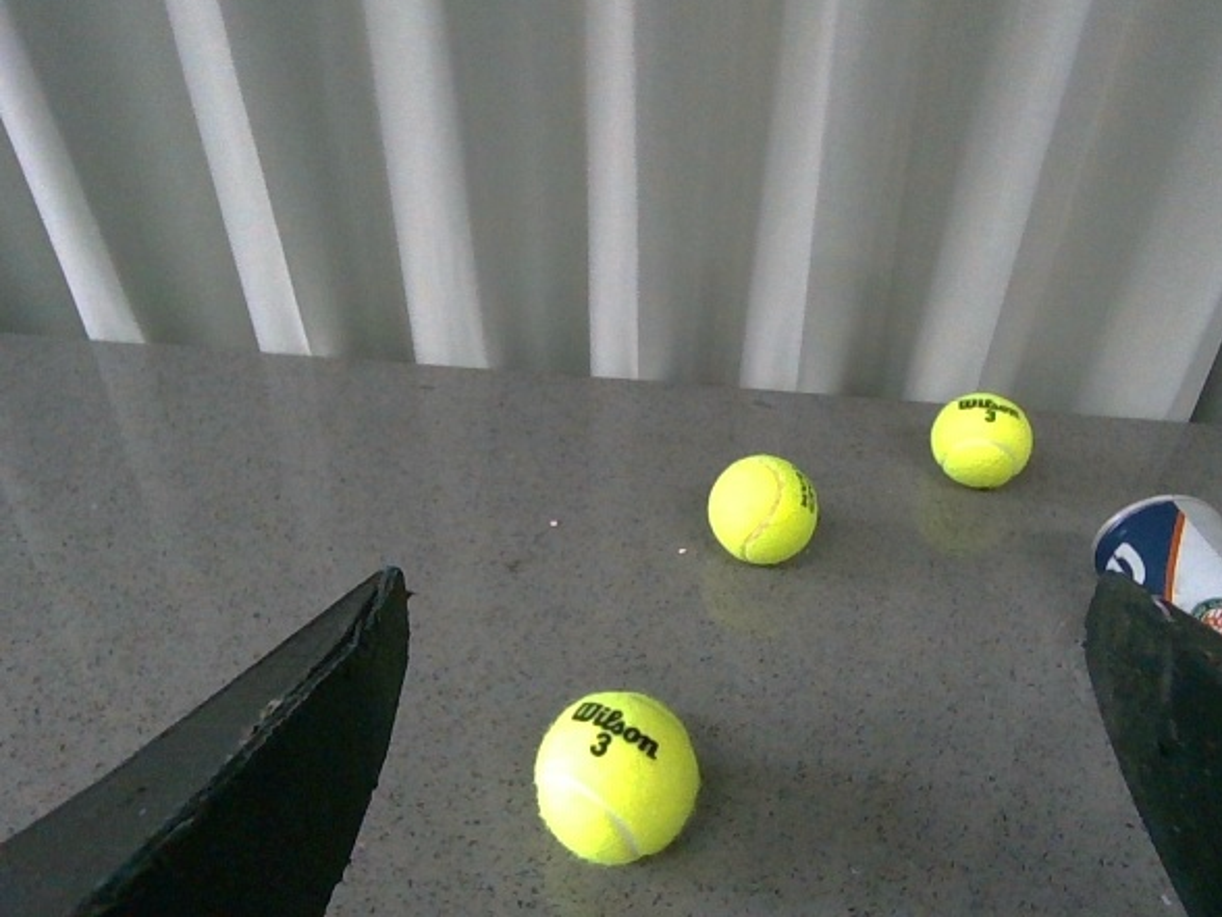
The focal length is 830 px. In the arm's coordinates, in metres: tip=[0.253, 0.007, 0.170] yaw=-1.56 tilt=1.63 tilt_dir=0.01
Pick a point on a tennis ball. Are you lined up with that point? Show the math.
Tennis ball: pixel (616, 762)
Spot straight below the gripper: below the image
Error right in the image ≈ -0.021 m
Error up in the image ≈ 0.154 m
Image right, in the arm's axes = (cos(yaw), sin(yaw)) = (cos(-1.56), sin(-1.56)) = (0.011, -1.000)
Image up, in the arm's axes = (-sin(yaw), cos(yaw)) = (1.000, 0.011)
Move = error right * image right + error up * image up = -0.021 * (0.011, -1.000) + 0.154 * (1.000, 0.011) = (0.154, 0.023) m
New position = tip + move = (0.253, 0.007) + (0.154, 0.023) = (0.407, 0.030) m
Distance to move = sqrt(0.154^2 + 0.023^2) = 0.156 m
Lined up (within 0.02 m)? 0.156 >= 0.02, so no
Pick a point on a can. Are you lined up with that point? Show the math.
Can: pixel (1171, 541)
Spot straight below the gripper: below the image
Error right in the image ≈ 0.248 m
Error up in the image ≈ 0.257 m
Image right, in the arm's axes = (cos(yaw), sin(yaw)) = (cos(-1.56), sin(-1.56)) = (0.011, -1.000)
Image up, in the arm's axes = (-sin(yaw), cos(yaw)) = (1.000, 0.011)
Move = error right * image right + error up * image up = 0.248 * (0.011, -1.000) + 0.257 * (1.000, 0.011) = (0.260, -0.245) m
New position = tip + move = (0.253, 0.007) + (0.260, -0.245) = (0.513, -0.238) m
Distance to move = sqrt(0.260^2 + (-0.245)^2) = 0.357 m
Lined up (within 0.02 m)? 0.357 >= 0.02, so no
